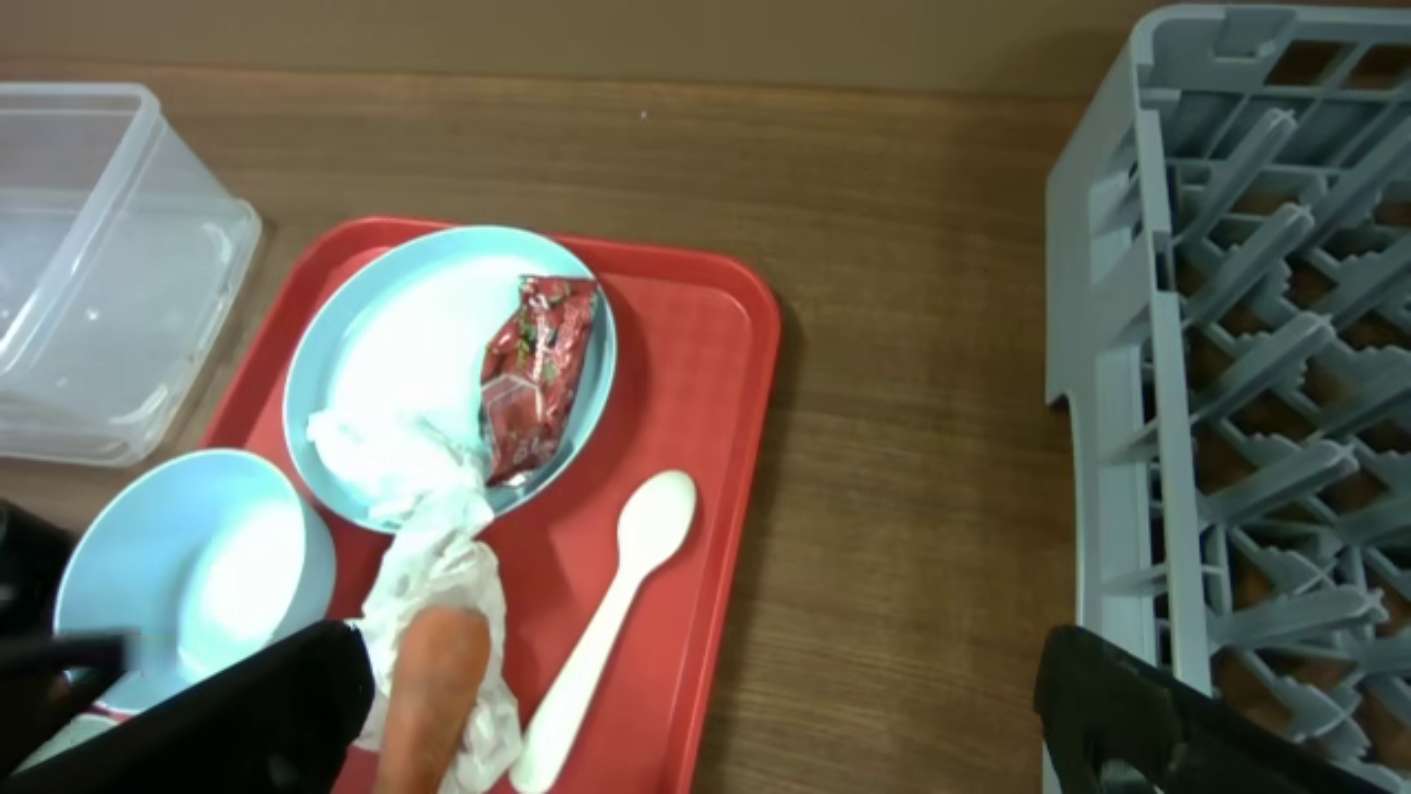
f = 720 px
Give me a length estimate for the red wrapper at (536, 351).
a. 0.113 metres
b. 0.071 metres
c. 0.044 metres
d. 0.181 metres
a

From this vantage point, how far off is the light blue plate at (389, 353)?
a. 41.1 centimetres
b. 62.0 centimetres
a

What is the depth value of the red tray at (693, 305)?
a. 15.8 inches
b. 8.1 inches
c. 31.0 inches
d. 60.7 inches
a

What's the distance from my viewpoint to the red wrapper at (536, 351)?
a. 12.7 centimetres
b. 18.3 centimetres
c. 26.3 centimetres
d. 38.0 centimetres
d

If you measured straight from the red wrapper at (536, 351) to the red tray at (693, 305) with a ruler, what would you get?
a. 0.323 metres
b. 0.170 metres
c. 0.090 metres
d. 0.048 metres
c

